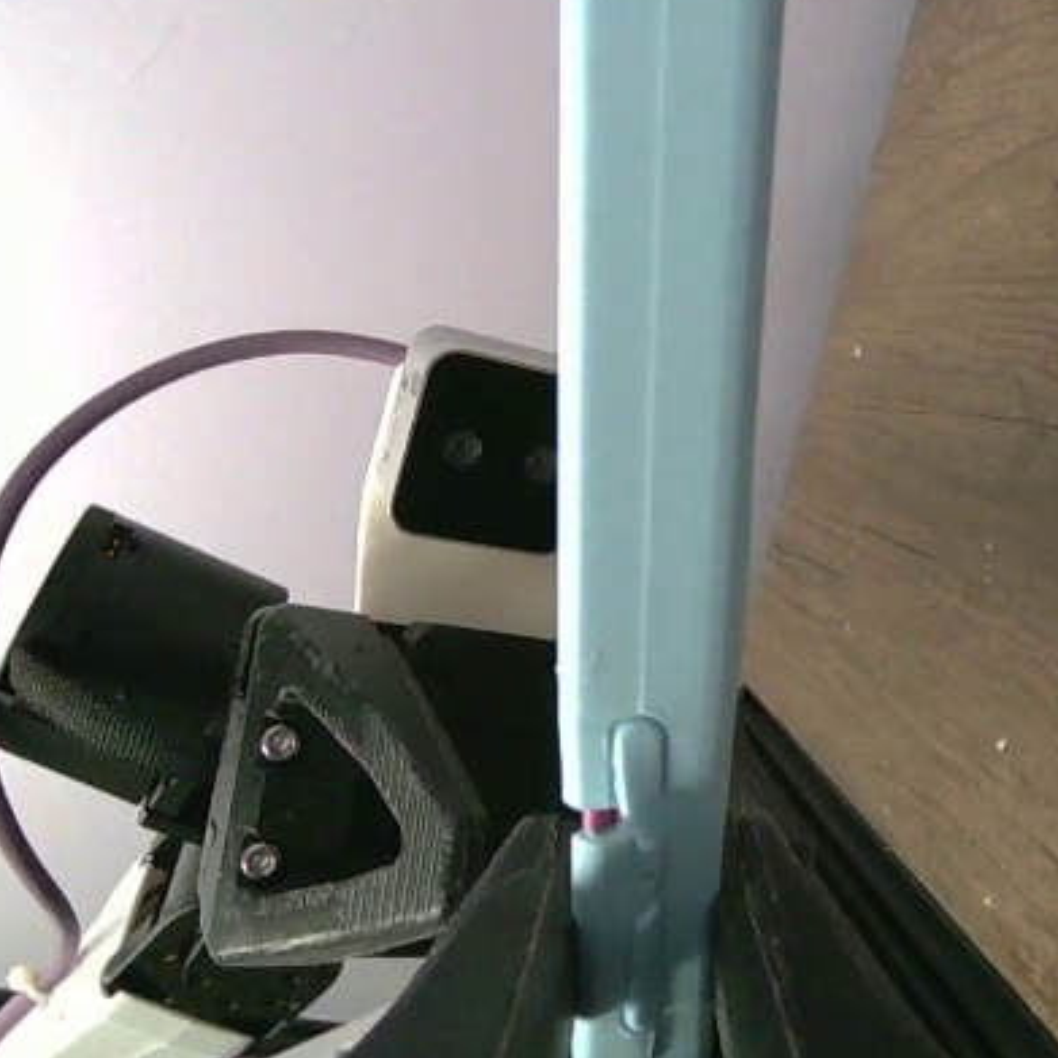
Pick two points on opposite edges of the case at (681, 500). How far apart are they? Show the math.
Actual size ≈ 1.2 cm
Edge pixels: (559, 499), (751, 501)
Apparent size = √((751 − 559)² + (501 − 499)²) = 192 px
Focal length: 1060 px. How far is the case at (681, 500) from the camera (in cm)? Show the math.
Distance = focal length × actual size / apparent size = 1060 × 1.2 / 192 = 6.6 cm
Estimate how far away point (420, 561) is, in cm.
23.0
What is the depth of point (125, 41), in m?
0.591
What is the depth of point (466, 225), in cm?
64.7
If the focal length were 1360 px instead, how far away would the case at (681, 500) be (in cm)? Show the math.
Distance = focal length × actual size / apparent size = 1360 × 1.2 / 192 = 8.5 cm
